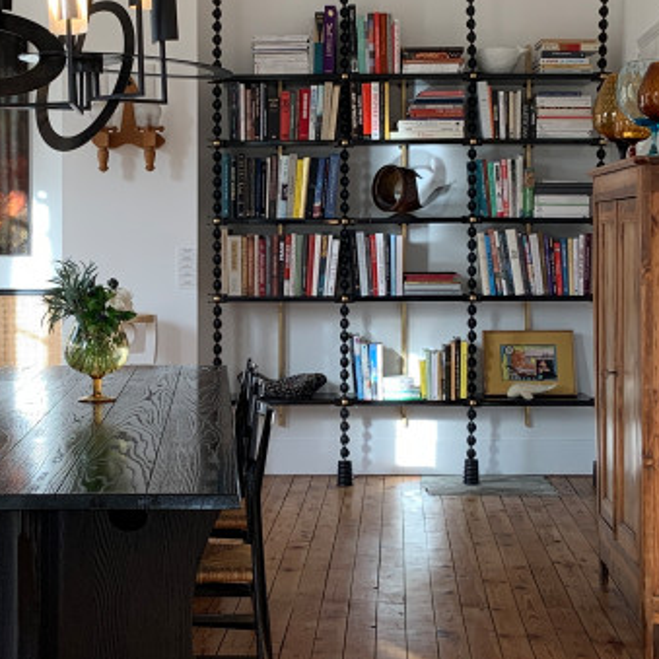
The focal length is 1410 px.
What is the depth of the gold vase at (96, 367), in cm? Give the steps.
Edges: (96, 334), (96, 404)
True size ≈ 21.4 cm
Size in the image = 404 − 334 = 70 px
Depth = focal length × true size / size in the image = 1410 × 21.4 / 70 = 431.1 cm
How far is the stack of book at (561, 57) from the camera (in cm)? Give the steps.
Edges: (532, 55), (597, 56)
True size ≈ 33.2 cm
Size in the image = √((597 − 532)² + (56 − 55)²) = 65 px
Depth = focal length × true size / size in the image = 1410 × 33.2 / 65 = 720.2 cm
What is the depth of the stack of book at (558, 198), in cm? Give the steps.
Edges: (533, 199), (590, 200)
True size ≈ 29.4 cm
Size in the image = √((590 − 533)² + (200 − 199)²) = 57 px
Depth = focal length × true size / size in the image = 1410 × 29.4 / 57 = 727.3 cm
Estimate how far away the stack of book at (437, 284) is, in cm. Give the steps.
Edges: (403, 283), (465, 283)
True size ≈ 31.5 cm
Size in the image = 465 − 403 = 62 px
Depth = focal length × true size / size in the image = 1410 × 31.5 / 62 = 716.4 cm
